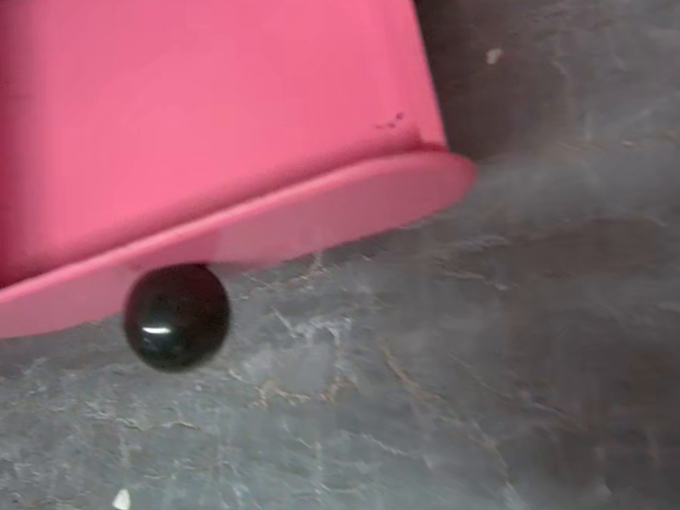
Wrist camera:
depth at the surface at (x=147, y=66): 18.9 centimetres.
depth difference (the surface at (x=83, y=109) farther than the surface at (x=425, y=144)): 7.5 centimetres.
the surface at (x=144, y=168) depth (from camera): 18.3 centimetres.
the surface at (x=433, y=435) camera range: 18.8 centimetres.
